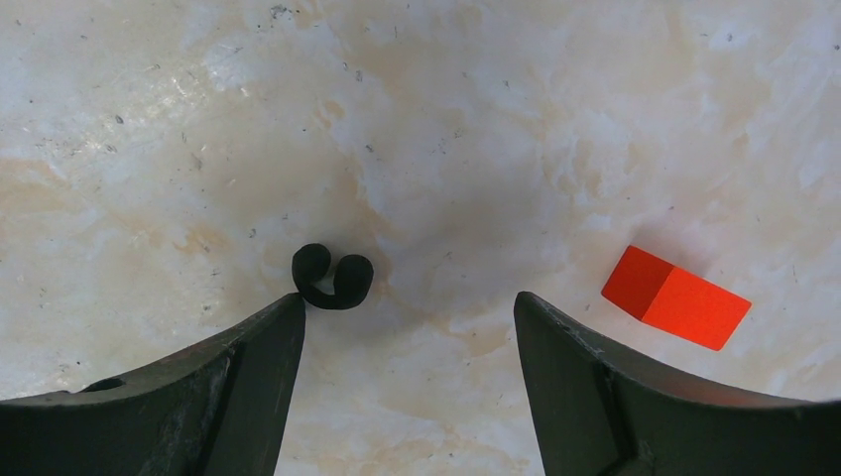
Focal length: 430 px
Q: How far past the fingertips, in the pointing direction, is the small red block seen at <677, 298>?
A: 0.008 m
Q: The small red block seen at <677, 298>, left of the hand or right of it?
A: Right
